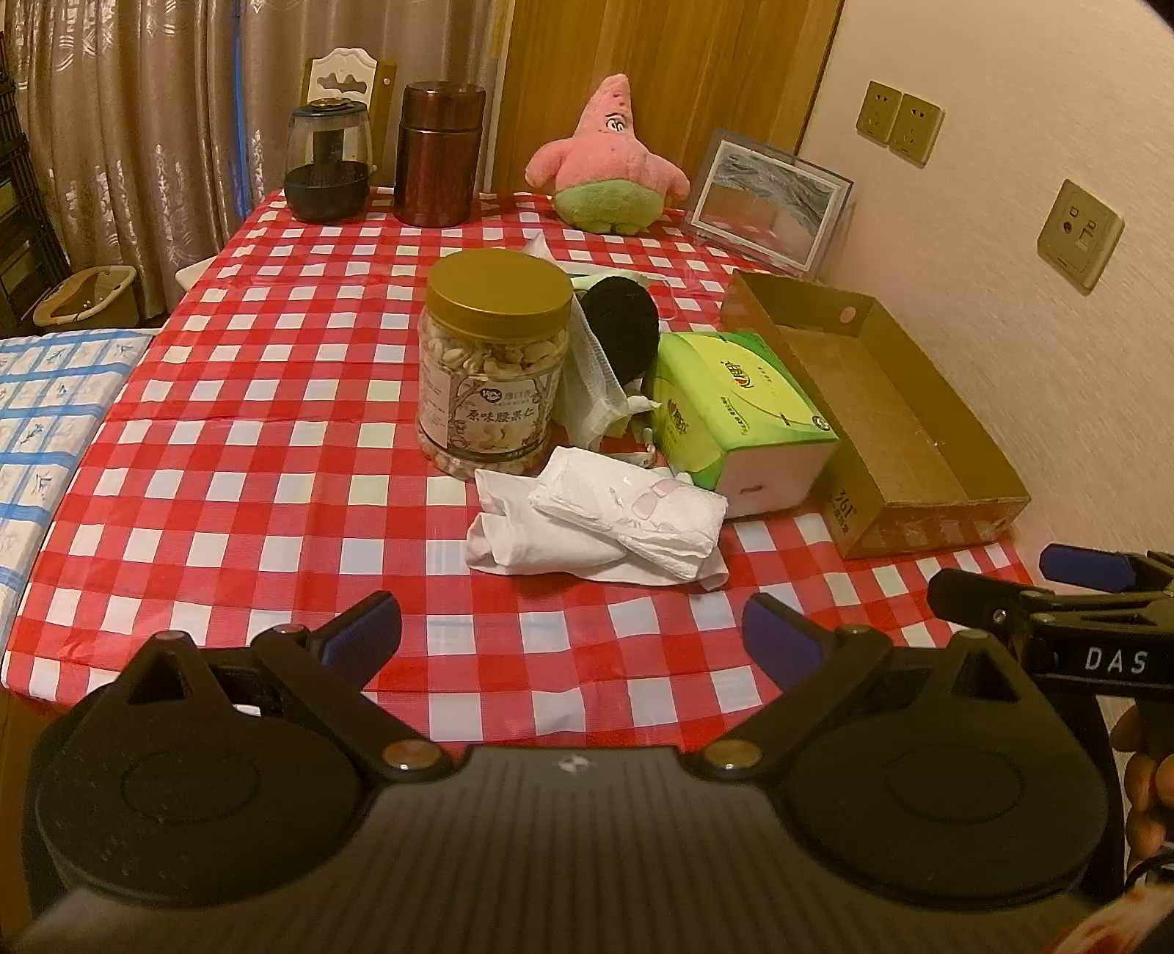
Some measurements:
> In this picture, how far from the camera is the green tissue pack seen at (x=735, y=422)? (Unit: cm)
It's about 33.3 cm away.
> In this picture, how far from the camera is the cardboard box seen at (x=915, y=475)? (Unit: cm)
It's about 45.9 cm away.
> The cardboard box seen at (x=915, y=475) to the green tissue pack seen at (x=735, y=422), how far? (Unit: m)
0.265 m or so.
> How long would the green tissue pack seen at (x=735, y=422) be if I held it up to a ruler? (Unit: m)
Best guess, 0.162 m.
